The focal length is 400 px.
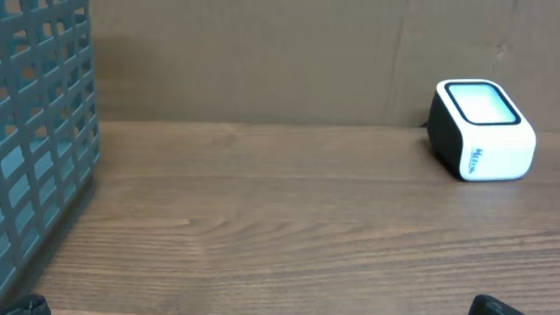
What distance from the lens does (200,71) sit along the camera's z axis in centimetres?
59.4

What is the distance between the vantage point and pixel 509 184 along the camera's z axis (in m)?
0.489

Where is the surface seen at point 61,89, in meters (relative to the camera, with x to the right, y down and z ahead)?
(-0.180, -0.056, 0.316)

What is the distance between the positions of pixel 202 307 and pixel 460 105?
0.389 m

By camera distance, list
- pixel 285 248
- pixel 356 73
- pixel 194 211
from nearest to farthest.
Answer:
pixel 285 248
pixel 194 211
pixel 356 73

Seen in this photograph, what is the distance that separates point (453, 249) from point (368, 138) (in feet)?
0.807

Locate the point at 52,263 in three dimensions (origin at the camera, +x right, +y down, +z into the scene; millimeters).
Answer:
(-201, 94, 331)

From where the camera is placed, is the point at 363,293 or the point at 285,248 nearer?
the point at 363,293

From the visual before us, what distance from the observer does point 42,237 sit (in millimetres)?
299

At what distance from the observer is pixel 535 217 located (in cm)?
42.9

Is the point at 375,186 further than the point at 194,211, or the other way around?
the point at 375,186

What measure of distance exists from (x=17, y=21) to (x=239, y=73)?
370mm

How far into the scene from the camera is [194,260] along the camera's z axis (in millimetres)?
344

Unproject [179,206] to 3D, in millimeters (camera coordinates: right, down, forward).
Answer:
(-109, 53, 418)

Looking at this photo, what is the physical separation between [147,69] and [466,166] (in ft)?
1.498

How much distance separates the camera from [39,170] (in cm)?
28.8

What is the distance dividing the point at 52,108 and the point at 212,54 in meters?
0.317

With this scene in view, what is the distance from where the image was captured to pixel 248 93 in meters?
0.610

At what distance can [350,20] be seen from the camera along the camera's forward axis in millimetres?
566

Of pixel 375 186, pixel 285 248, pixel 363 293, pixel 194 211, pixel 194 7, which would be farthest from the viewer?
pixel 194 7

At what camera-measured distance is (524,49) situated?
0.587 m

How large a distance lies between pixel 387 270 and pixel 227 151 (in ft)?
0.893

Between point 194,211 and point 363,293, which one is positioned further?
point 194,211
